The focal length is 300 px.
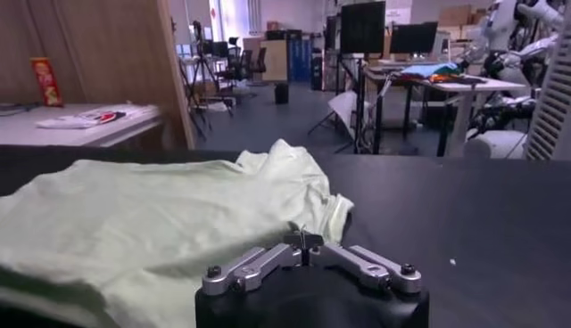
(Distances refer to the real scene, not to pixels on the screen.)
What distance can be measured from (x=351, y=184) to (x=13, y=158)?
0.78m

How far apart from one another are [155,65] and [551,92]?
1.69 m

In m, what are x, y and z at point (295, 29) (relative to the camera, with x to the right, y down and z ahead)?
(0.210, -3.304, 6.944)

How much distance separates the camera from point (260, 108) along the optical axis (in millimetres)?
4941

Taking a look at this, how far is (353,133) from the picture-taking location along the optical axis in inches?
124.84

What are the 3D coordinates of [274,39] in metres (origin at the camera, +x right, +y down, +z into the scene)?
(-0.310, -3.190, 7.218)

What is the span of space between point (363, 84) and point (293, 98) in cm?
348.3

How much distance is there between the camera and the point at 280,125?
3.94 m

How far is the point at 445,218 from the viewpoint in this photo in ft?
1.29

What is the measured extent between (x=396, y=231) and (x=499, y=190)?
0.21 metres

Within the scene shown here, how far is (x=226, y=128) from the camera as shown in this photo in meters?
3.83

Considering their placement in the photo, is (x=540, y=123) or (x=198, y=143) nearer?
(x=540, y=123)

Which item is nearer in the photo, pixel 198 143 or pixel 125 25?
pixel 125 25

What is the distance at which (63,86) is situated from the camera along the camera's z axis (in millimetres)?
1502

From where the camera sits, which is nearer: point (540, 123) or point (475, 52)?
point (540, 123)

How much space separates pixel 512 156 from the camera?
233.7 centimetres

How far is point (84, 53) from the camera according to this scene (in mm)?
1419
